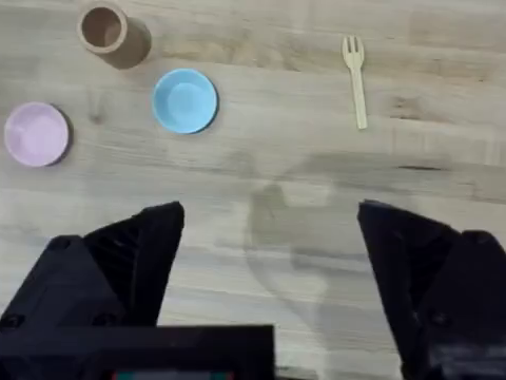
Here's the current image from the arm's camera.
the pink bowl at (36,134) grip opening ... 8 cm.
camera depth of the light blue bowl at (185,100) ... 48 cm.
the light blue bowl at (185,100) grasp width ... 8 cm.
